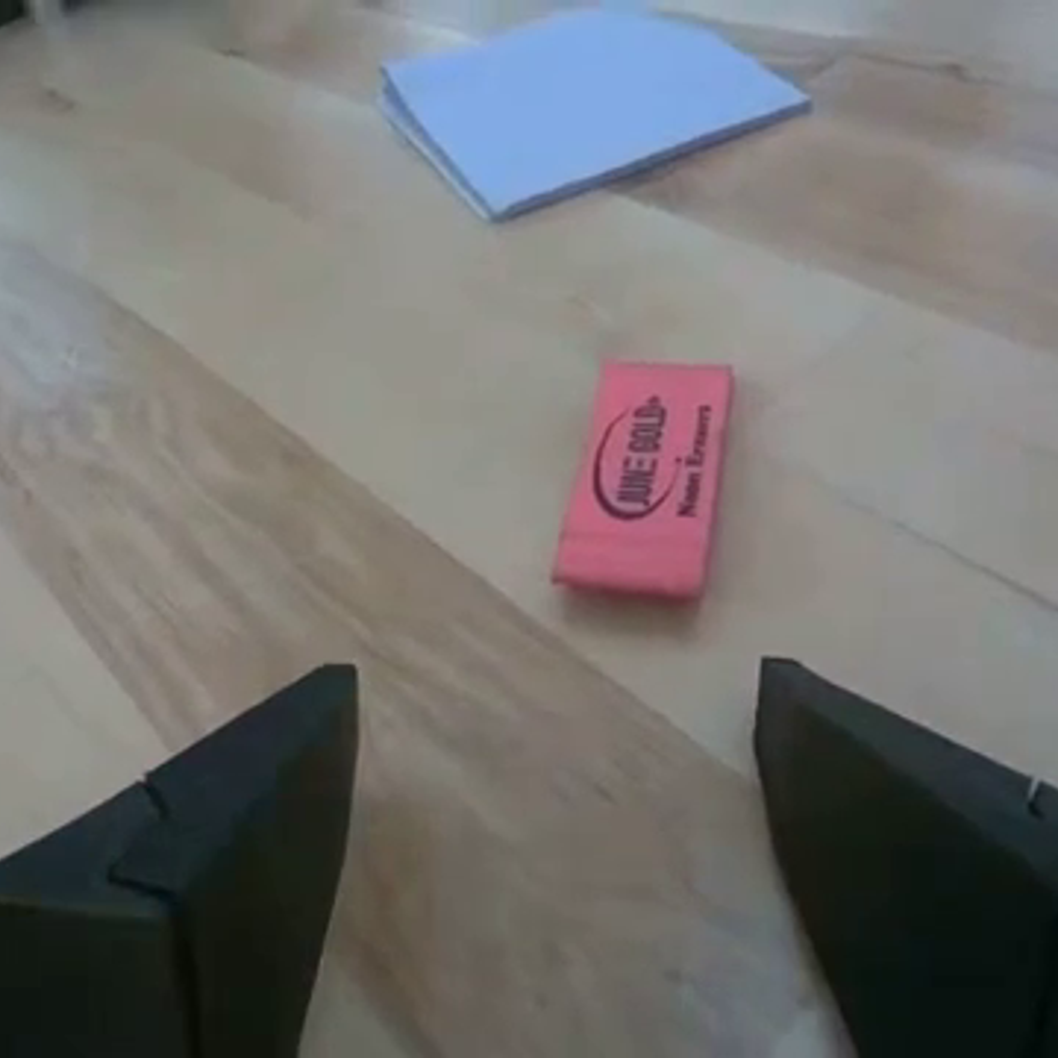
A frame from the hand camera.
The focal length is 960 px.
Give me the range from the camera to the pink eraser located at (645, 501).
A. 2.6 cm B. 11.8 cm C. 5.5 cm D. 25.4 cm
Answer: B.
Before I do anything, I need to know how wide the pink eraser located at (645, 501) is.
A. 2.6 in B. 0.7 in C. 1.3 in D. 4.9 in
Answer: B.
